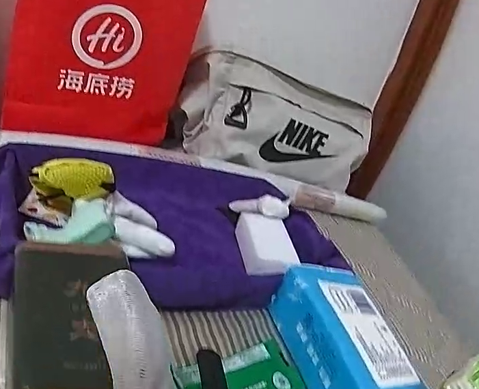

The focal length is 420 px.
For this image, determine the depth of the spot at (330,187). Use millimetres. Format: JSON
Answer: {"result_mm": 689}
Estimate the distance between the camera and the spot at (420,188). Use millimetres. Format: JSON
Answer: {"result_mm": 819}
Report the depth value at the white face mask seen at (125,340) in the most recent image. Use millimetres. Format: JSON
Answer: {"result_mm": 117}
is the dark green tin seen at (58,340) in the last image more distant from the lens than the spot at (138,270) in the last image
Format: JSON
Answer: {"result": false}
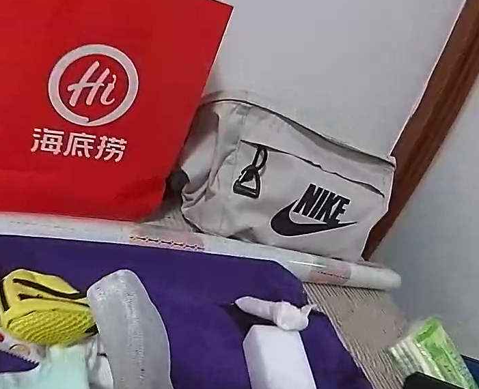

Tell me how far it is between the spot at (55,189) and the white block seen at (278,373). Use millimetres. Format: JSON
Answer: {"result_mm": 288}
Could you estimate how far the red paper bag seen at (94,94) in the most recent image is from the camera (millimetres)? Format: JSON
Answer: {"result_mm": 377}
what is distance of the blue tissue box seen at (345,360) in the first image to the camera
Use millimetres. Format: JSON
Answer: {"result_mm": 292}
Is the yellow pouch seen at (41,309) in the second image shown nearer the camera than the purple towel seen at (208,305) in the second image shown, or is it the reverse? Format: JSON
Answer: {"result": "yellow pouch"}
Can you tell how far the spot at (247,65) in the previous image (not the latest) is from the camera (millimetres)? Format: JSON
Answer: {"result_mm": 598}
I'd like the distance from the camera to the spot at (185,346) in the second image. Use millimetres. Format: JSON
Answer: {"result_mm": 348}
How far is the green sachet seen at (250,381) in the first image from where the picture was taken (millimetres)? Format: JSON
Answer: {"result_mm": 302}
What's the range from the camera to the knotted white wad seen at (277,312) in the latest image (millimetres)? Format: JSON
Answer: {"result_mm": 378}
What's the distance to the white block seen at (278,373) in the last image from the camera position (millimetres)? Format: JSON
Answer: {"result_mm": 329}
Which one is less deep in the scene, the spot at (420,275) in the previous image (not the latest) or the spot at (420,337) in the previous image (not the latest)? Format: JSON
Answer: {"result": "spot at (420,337) in the previous image (not the latest)"}
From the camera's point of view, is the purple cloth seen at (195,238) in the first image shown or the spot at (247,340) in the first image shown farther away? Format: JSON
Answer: {"result": "purple cloth seen at (195,238) in the first image shown"}
